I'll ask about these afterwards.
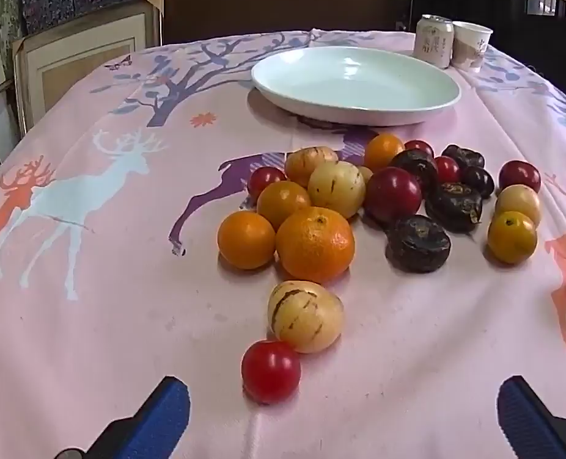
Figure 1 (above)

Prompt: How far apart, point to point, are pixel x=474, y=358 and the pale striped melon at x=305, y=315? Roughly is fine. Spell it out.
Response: ninety-nine millimetres

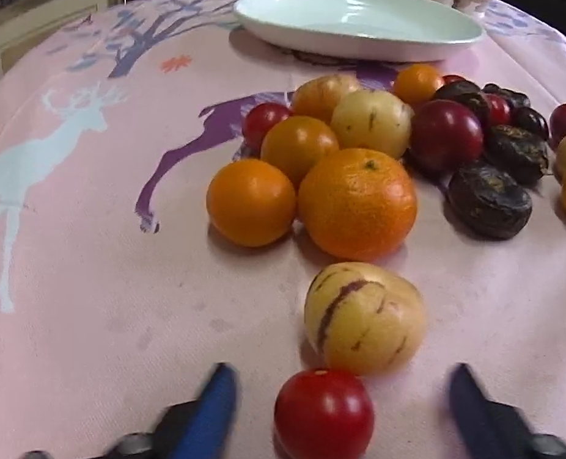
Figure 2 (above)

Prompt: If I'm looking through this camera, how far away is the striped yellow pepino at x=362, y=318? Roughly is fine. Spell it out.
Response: ninety-nine millimetres

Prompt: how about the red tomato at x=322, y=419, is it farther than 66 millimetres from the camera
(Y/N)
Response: Y

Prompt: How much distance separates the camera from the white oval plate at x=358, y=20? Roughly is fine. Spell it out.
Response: three hundred eighty-five millimetres

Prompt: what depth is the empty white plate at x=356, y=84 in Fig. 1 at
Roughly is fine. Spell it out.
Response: four hundred seventy-two millimetres

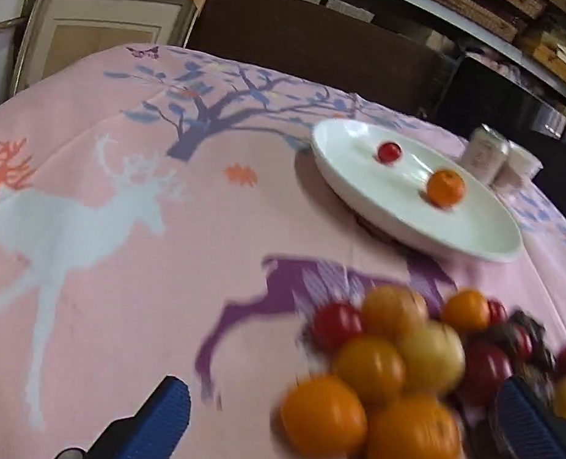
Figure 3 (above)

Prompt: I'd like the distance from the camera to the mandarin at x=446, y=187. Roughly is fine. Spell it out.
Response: three hundred ninety-four millimetres

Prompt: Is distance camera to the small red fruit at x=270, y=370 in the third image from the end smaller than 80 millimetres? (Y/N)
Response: N

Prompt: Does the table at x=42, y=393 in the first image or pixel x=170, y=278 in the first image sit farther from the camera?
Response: pixel x=170, y=278 in the first image

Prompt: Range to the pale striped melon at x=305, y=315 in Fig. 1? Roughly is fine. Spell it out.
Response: one hundred seventy-four millimetres

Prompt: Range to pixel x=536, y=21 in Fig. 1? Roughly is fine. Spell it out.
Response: one thousand twenty-three millimetres

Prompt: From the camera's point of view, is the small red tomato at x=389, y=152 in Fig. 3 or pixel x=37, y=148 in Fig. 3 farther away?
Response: the small red tomato at x=389, y=152 in Fig. 3

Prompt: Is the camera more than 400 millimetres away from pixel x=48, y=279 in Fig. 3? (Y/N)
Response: N

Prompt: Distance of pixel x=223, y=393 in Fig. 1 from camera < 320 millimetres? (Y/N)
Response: Y

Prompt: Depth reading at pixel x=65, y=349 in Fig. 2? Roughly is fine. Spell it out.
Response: one hundred thirty-one millimetres

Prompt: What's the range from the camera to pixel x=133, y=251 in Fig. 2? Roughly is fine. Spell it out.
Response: one hundred sixty-six millimetres

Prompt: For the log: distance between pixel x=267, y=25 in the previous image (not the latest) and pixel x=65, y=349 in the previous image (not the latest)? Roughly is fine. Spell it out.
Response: two hundred seventy millimetres

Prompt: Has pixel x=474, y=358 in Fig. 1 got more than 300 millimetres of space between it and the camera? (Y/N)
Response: N

